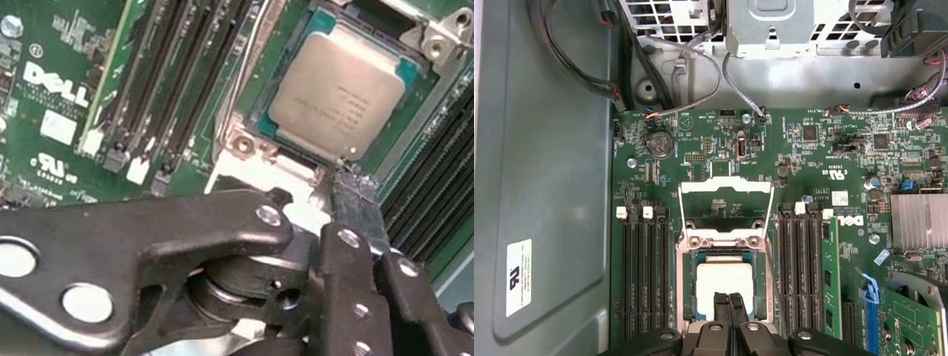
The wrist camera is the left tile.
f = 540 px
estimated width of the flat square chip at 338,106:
4.3 centimeters.
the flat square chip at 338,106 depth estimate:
20.9 centimeters.
